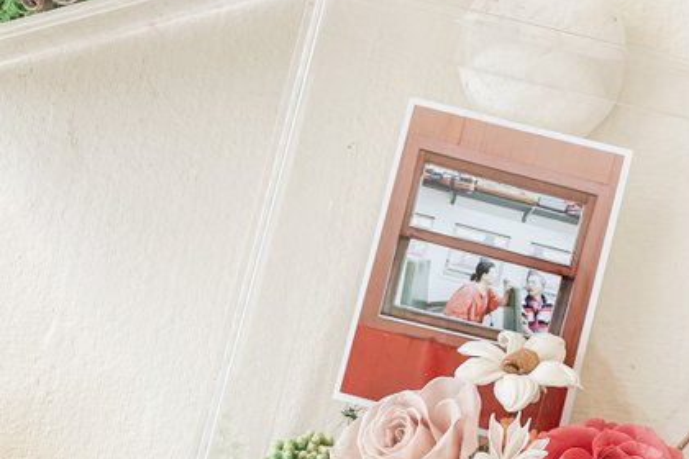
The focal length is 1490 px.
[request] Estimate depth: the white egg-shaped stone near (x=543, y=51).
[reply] 0.464 m
